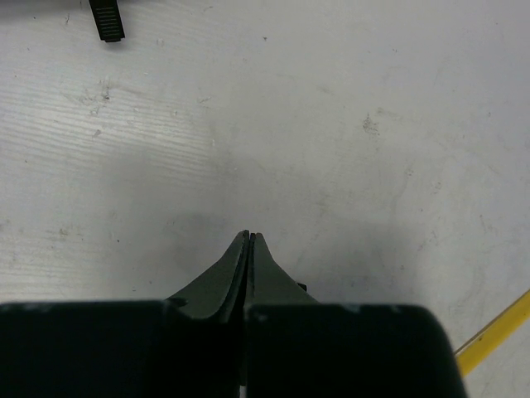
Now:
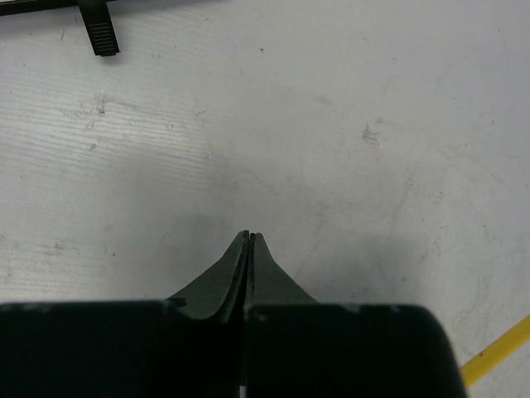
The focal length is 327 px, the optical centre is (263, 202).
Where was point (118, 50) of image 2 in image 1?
[123, 36]
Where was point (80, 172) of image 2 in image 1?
[85, 157]
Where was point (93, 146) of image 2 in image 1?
[98, 132]
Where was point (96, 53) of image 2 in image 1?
[101, 38]
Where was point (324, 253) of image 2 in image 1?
[325, 241]
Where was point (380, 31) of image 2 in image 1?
[381, 21]
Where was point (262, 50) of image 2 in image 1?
[265, 38]
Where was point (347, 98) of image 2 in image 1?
[348, 88]
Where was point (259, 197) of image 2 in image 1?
[262, 185]
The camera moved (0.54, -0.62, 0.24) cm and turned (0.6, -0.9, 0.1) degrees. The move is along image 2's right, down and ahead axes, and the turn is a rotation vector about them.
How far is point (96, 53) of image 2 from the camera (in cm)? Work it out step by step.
In image 1: (101, 38)
Lens distortion: small
Corrected for the turn = (101, 38) rotated by (-0.6, 0.9, -0.1) degrees = (108, 44)
Disparity in x = 108 - 96 = 12 px
Pixels from centre = 108 - 263 = -155 px
Depth = (focal length * move right - pixels from centre * move ahead) / disparity = (327 * 0.54 - (-155) * 0.24) / 12 = (176.58 - (-37.2)) / 12 = 213.78 / 12 = 17.8 cm
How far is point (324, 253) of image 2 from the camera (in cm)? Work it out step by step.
In image 1: (325, 241)
Lens distortion: small
Corrected for the turn = (325, 241) rotated by (-0.6, 0.9, -0.1) degrees = (330, 244)
Disparity in y = 244 - 253 = -9 px, too small to triangulate
Depth by eye ~ 25.7 cm
